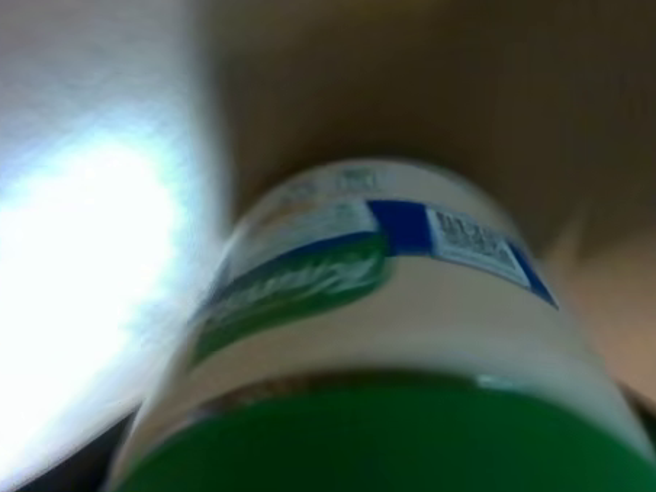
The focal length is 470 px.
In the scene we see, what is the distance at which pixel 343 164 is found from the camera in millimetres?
95

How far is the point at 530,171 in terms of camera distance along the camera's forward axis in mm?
102

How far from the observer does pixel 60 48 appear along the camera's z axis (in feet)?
0.271

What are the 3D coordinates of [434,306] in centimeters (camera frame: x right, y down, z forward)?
(1.5, 0.8, 6.4)

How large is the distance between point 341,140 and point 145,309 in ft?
0.195

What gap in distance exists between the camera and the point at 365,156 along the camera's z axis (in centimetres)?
9.7

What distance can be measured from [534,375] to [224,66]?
7.2 centimetres

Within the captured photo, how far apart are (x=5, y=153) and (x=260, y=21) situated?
53 mm

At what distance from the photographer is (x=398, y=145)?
0.096 metres

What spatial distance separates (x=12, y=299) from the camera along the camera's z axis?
0.107 m

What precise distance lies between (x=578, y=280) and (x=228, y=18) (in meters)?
0.103

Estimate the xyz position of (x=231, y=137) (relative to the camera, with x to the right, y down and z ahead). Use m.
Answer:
(-0.018, -0.021, 0.093)

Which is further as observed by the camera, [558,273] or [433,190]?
[558,273]

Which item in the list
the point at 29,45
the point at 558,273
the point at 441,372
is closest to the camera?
the point at 441,372

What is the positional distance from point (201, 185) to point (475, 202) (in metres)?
0.056

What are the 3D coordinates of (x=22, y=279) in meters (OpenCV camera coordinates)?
(-0.064, 0.007, 0.105)

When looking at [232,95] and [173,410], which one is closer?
[173,410]

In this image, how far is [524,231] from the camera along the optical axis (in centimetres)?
11.0

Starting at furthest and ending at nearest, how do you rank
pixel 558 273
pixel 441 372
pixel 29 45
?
pixel 558 273 > pixel 29 45 > pixel 441 372

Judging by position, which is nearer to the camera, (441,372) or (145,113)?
(441,372)

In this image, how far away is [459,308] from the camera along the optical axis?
0.065 metres

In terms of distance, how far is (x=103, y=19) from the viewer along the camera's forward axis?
81 millimetres

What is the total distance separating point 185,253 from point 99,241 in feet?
0.055
